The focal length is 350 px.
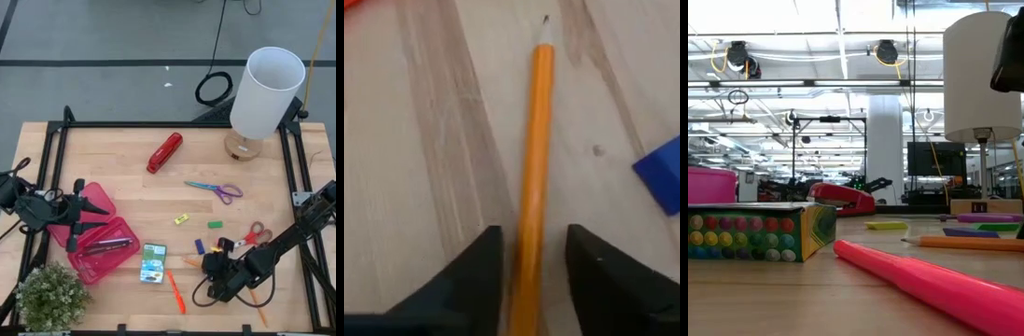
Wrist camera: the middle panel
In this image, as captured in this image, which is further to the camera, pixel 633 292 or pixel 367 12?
pixel 367 12

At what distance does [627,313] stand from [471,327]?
0.030 meters

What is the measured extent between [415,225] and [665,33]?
3.99 inches

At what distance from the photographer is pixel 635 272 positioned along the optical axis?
74 mm

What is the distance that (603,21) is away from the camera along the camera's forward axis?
0.392 feet

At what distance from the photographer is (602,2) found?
121 mm

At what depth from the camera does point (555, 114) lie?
0.363ft

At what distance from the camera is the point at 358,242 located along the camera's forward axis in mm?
97

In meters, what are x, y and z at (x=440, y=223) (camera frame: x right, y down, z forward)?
(-0.021, 0.016, 0.100)

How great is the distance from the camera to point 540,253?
0.326ft

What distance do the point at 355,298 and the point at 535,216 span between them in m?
0.055

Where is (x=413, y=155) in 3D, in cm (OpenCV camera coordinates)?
(-2.9, -0.4, 10.4)

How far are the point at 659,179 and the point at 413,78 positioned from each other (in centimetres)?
8.0

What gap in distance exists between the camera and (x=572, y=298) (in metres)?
0.098

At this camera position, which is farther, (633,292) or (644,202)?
(644,202)

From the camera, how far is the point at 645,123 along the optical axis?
4.41 inches

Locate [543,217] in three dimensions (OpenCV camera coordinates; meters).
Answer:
(0.009, 0.014, 0.103)

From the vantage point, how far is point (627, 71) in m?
0.116

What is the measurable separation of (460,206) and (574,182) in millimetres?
35

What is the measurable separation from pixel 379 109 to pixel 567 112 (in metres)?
0.058
